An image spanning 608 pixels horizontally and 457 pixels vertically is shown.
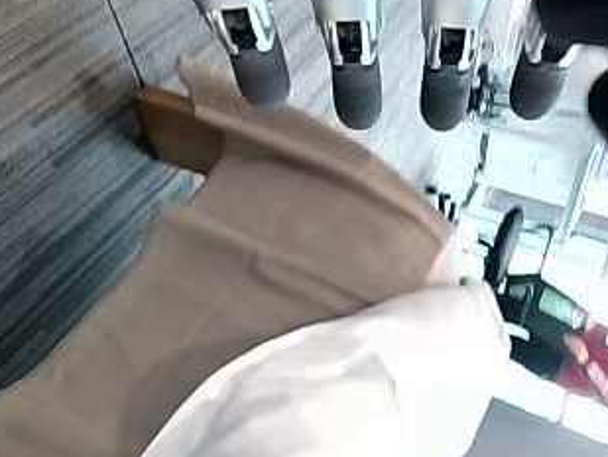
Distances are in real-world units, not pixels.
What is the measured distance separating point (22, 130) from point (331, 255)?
0.39 meters

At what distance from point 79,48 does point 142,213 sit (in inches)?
9.86

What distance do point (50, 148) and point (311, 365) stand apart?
46.2 cm

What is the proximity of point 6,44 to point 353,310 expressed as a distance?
46.9 cm

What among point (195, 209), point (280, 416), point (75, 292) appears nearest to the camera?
point (280, 416)

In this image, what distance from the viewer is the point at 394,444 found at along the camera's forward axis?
570 mm

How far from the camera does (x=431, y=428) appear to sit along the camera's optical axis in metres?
0.60

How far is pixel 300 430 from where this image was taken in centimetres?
53.1

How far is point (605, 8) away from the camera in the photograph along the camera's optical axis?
6.4 cm

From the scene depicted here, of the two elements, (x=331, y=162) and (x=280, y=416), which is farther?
(x=331, y=162)

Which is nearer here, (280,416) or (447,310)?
(280,416)

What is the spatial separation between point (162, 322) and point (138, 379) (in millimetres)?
61

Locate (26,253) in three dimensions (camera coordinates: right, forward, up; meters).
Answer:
(-0.331, 0.854, -0.033)

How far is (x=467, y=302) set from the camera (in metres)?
0.65

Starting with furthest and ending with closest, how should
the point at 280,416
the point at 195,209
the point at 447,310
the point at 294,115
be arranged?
1. the point at 294,115
2. the point at 195,209
3. the point at 447,310
4. the point at 280,416

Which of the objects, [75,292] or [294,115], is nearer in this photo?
[294,115]

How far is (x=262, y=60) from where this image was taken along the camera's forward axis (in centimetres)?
15.7

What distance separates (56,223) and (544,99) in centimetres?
79.7

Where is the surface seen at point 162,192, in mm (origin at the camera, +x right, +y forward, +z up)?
(-204, 996, 53)

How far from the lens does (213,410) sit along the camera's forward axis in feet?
1.78

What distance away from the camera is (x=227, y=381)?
547 mm

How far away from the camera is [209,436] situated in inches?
21.01

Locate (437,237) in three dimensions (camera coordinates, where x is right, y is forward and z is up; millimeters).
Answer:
(154, 700, -10)
